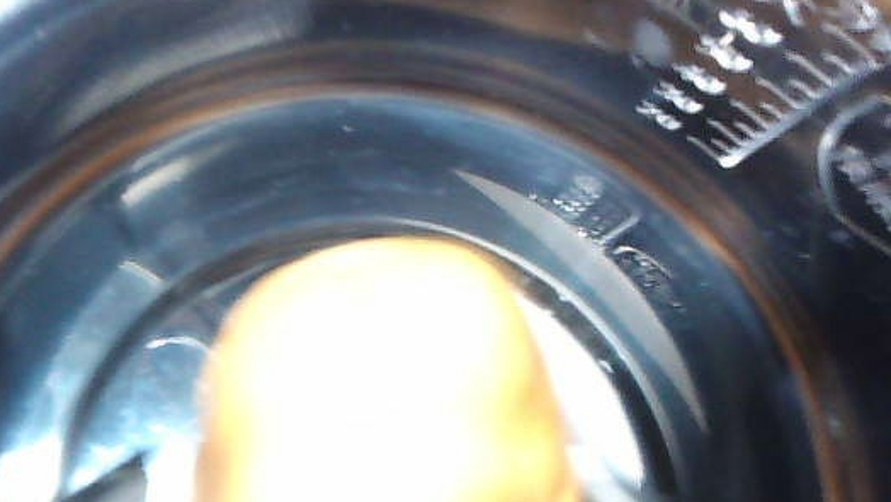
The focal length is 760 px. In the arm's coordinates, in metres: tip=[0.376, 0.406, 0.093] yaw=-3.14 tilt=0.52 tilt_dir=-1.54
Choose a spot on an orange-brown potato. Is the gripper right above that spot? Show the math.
Orange-brown potato: pixel (381, 473)
Going straight down, the gripper lands at: (359, 465)
Error right in the picture ≈ 0.003 m
Error up in the picture ≈ 0.000 m
Picture right, in the arm's axes = (cos(yaw), sin(yaw)) = (cos(-3.14), sin(-3.14)) = (-1.000, -0.002)
Picture up, in the arm's axes = (-sin(yaw), cos(yaw)) = (0.002, -1.000)
Move = error right × picture right + error up × picture up = 0.003 × (-1.000, -0.002) + 0.000 × (0.002, -1.000) = (-0.003, 0.000) m
New position = tip + move = (0.376, 0.406) + (-0.003, 0.000) = (0.373, 0.406) m
Distance to move = √((-0.003)² + 0.000²) = 0.003 m
Lined up (within 0.02 m)? 0.003 < 0.02, so yes
